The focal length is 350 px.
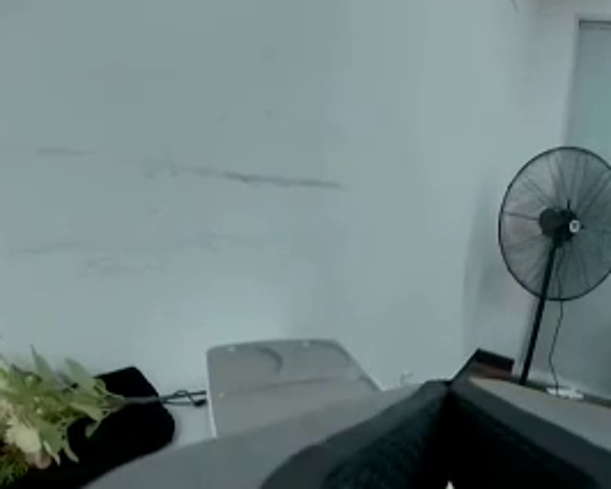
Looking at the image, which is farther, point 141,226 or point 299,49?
point 299,49

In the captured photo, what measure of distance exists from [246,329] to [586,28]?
2.519 meters

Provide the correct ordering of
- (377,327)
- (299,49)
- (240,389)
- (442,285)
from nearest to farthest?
(240,389), (299,49), (377,327), (442,285)

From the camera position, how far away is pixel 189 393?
1.713 feet

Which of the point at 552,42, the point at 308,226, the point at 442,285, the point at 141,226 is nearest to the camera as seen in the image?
the point at 141,226

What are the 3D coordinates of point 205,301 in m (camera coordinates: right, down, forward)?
(-0.165, 0.093, 0.600)

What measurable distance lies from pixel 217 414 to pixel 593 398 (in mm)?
2402

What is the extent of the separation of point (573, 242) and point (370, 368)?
1345 mm

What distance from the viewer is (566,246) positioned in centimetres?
150.9

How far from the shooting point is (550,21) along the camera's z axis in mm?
1605

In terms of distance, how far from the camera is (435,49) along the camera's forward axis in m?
0.917

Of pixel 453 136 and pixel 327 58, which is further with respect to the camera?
pixel 453 136

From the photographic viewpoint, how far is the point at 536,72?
171.5 centimetres

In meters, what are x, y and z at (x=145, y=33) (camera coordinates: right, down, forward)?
(-0.225, -0.262, 0.425)

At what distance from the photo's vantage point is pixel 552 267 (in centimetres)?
153.4

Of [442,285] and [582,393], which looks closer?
[442,285]

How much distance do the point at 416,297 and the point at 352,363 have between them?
79.3cm

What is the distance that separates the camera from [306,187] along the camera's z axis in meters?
0.707

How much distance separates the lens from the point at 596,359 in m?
1.621

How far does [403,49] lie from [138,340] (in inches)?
33.76

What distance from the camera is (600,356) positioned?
5.253 ft

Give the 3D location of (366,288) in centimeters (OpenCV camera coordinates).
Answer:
(16.2, 12.1, 95.1)

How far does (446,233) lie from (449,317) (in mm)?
492
